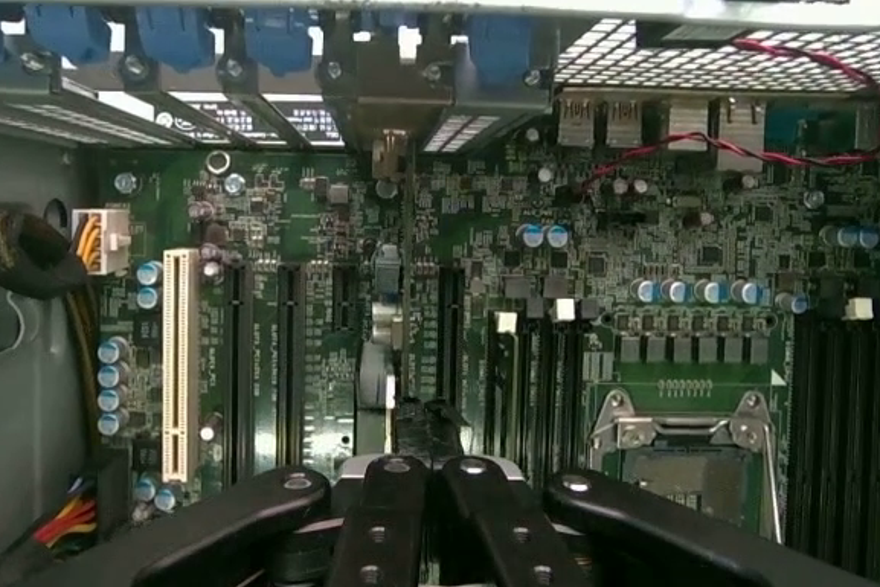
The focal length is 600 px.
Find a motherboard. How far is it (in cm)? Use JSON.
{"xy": [604, 325], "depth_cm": 23.7}
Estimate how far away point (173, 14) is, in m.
0.105
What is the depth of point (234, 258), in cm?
23.1
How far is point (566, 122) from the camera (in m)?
0.217
